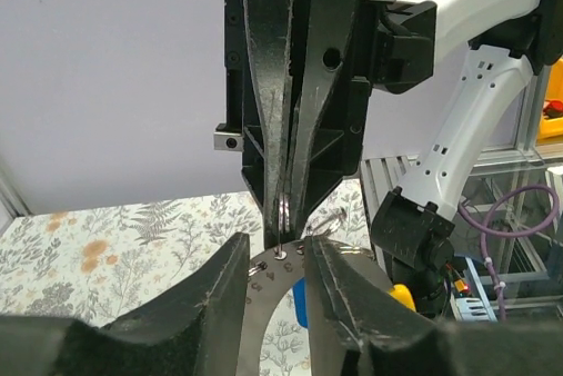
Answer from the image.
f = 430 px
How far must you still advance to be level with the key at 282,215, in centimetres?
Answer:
Approx. 1.2cm.
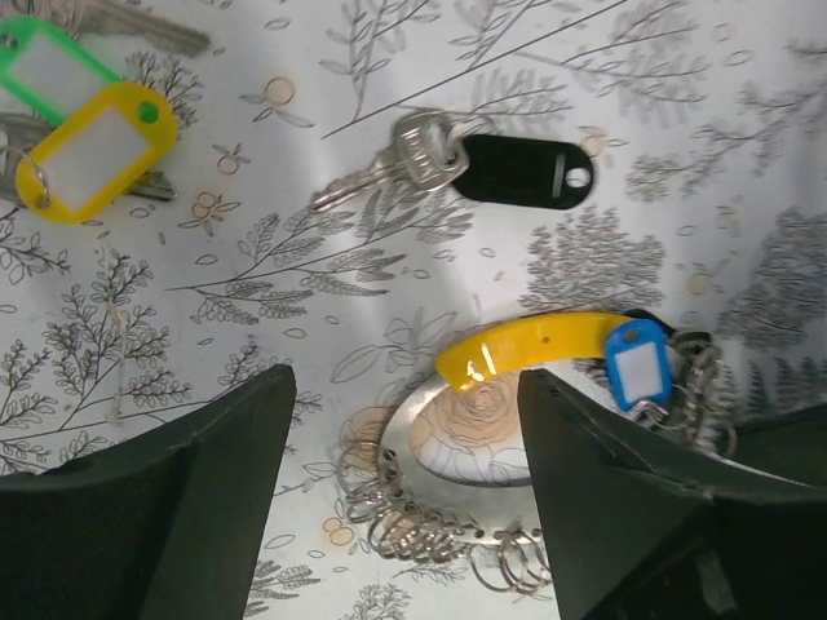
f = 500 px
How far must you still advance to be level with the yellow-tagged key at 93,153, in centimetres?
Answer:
Approx. 4.6cm.
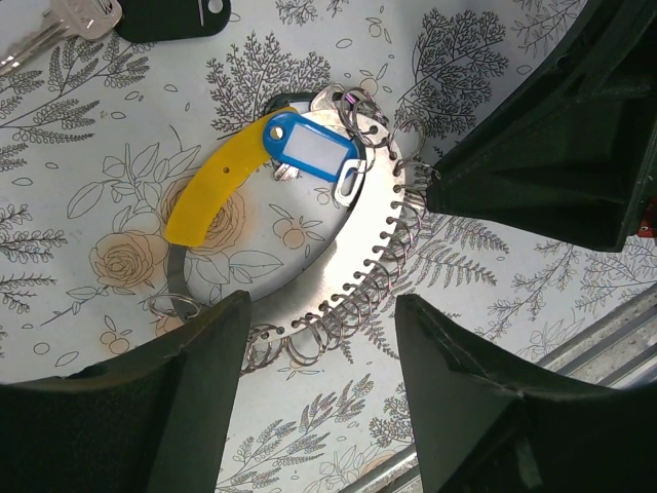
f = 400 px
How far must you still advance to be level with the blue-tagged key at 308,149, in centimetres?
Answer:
Approx. 7.1cm.
